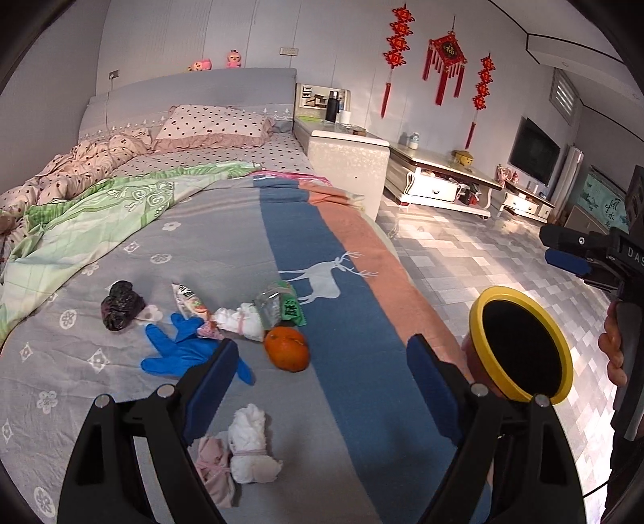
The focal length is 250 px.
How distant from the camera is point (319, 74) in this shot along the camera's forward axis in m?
1.691

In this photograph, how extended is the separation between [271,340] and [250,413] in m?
0.095

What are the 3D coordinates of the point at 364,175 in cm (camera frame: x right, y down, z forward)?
(23.5, -54.4, 127.6)

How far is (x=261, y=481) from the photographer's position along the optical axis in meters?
0.156

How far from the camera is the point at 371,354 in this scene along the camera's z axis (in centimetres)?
30.2

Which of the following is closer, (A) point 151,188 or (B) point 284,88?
(A) point 151,188

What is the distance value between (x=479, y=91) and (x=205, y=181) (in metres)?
3.181

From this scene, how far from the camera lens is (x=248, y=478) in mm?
153

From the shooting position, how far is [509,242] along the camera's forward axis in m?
2.039

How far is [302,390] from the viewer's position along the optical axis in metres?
0.258

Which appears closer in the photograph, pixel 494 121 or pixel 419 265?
pixel 419 265

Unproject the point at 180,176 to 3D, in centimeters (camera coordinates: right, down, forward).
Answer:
(-52.6, -36.6, 76.5)

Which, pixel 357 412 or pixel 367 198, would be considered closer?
pixel 357 412

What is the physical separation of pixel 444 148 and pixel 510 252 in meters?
1.427

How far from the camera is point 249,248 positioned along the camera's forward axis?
455mm

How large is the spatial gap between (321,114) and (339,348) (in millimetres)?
1989

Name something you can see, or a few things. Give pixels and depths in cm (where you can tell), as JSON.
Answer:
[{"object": "blue glove", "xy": [180, 351], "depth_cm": 25.0}, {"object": "green packet", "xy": [287, 308], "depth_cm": 32.9}, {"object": "television", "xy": [533, 150]}, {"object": "pillow", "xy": [213, 127], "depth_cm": 124.9}, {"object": "crumpled black bag", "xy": [121, 305], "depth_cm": 25.9}, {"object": "orange peel", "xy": [286, 348], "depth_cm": 26.8}]

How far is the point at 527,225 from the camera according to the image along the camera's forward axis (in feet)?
9.210
